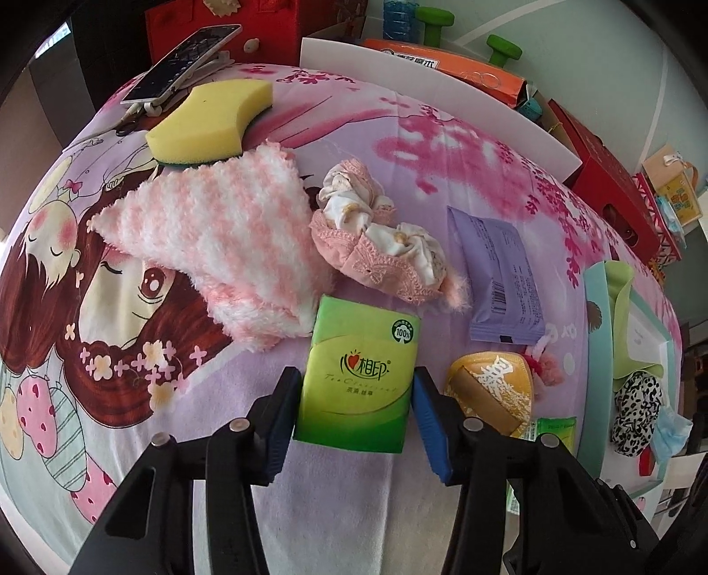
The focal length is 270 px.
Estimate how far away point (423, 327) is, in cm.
14.9
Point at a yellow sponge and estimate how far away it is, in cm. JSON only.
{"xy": [208, 119], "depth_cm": 13.4}
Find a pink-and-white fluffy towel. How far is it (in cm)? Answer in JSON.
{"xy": [221, 234], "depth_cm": 11.6}
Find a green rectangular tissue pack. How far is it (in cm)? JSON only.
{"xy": [359, 375], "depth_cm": 10.8}
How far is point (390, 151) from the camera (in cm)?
19.3
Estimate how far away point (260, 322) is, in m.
0.12
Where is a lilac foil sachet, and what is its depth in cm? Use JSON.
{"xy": [500, 279], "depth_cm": 14.6}
